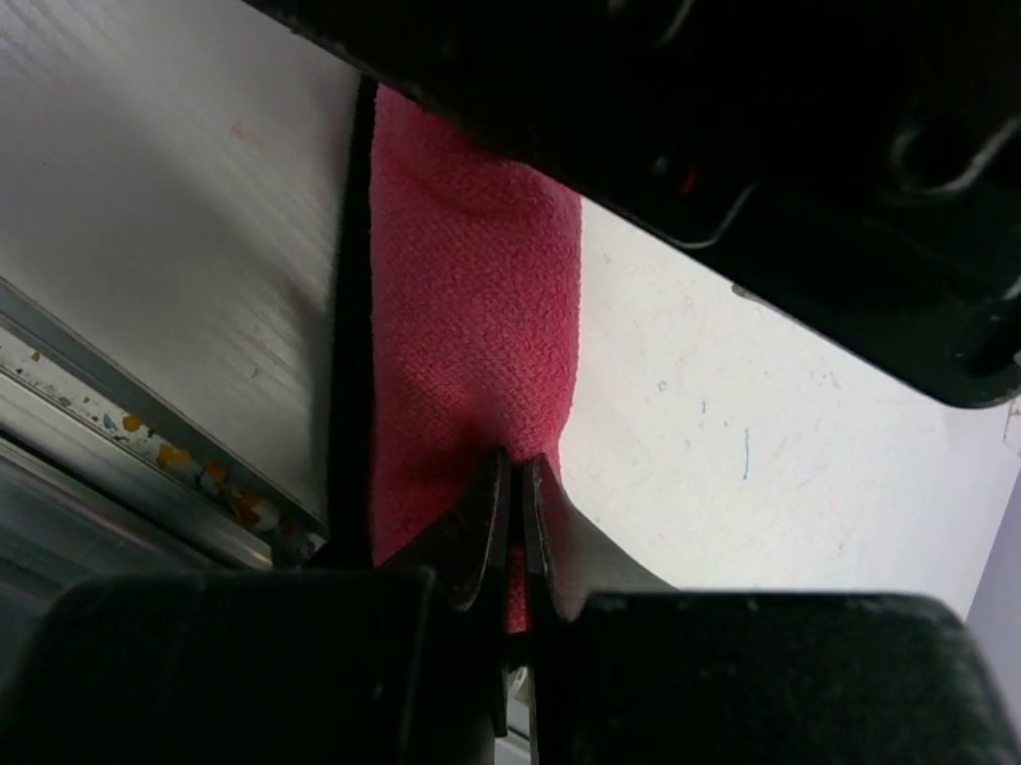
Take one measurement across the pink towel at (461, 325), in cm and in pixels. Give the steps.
True span ≈ 4.7 cm
Edge pixels: (372, 325), (578, 325)
Span in the image = 578 − 372 = 206 px
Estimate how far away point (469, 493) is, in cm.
11.5
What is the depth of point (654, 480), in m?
0.251
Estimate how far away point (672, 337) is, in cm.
24.6
